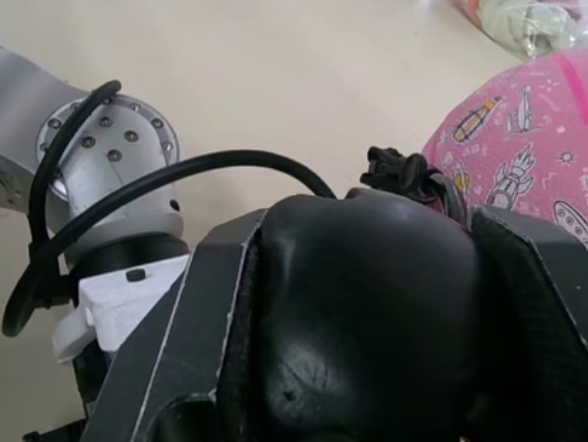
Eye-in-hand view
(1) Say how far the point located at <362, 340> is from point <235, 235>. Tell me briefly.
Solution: Around 2.4 cm.
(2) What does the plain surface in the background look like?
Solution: A smooth, cream-coloured surface
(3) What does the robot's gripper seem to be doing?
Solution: It seems to be holding a smooth black object between its jaws.
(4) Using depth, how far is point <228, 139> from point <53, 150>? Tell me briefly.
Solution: Straight line: 19.4 cm.
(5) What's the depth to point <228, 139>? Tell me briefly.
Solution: It's 40.1 cm away.
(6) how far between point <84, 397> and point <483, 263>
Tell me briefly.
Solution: ~16.3 cm
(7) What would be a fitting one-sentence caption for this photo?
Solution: A black object sits between a gripper's dark jaws, with a grey robot arm on the left and pink rocket-print fabric on the right.
